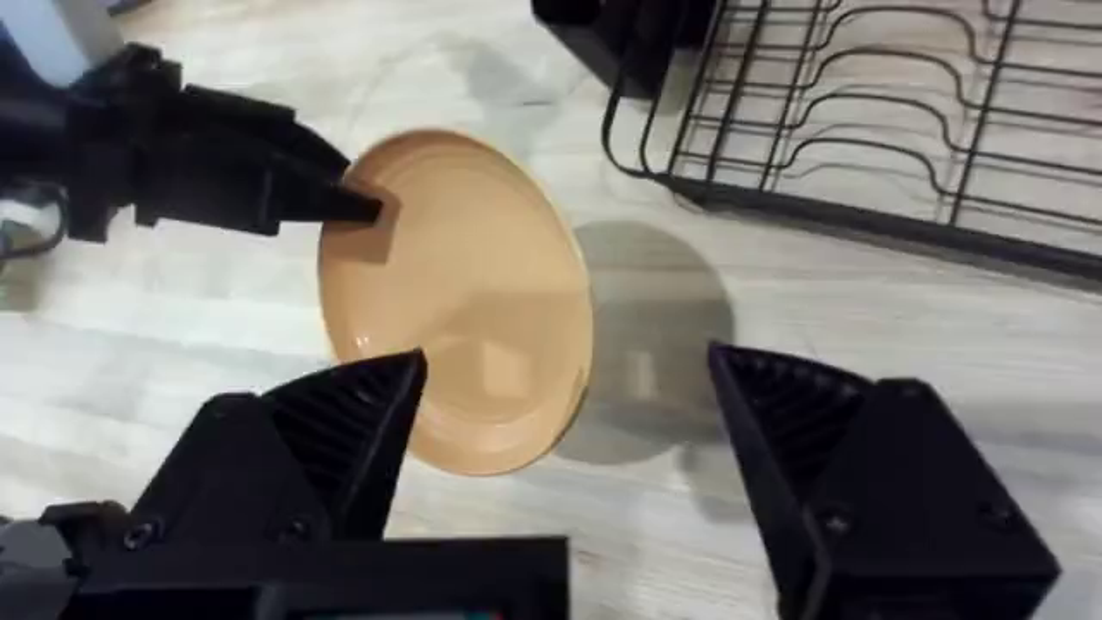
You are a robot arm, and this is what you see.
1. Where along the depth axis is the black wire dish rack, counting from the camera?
37.6 cm
